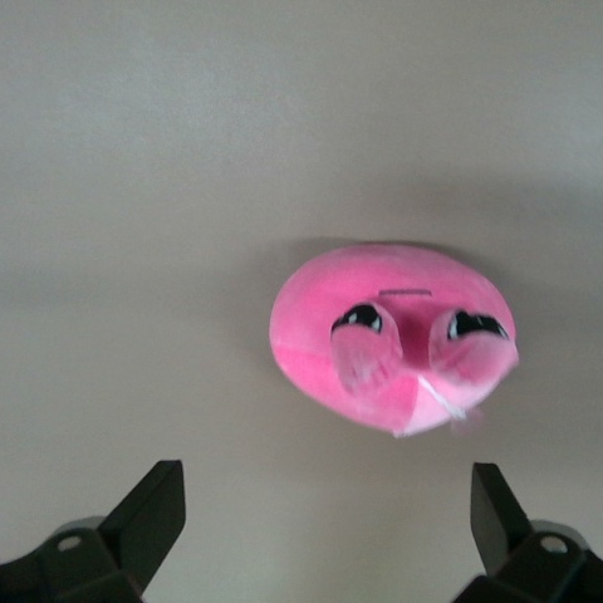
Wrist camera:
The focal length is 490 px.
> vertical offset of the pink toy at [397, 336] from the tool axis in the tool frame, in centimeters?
up by 3.4 centimeters
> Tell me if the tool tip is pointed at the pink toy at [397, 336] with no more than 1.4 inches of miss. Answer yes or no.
no
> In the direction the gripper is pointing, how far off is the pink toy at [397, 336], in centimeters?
approximately 12.8 centimeters
